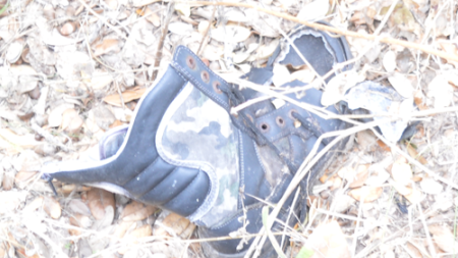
What distance is there between the twig seen at (445, 54) and the worn shoe seen at (225, 145)? -> 19.9 cm
Tell me by how much the worn shoe seen at (225, 145) is farther from the camera than the twig seen at (445, 54). -> 9.8 cm
What's the depth of the spot at (72, 76) in this frame? -> 66.3 cm
What's the distance from my viewpoint to the spot at (427, 134)? -> 64.6 cm
Tell me the distance between the camera and the spot at (346, 245). -> 61.0 cm
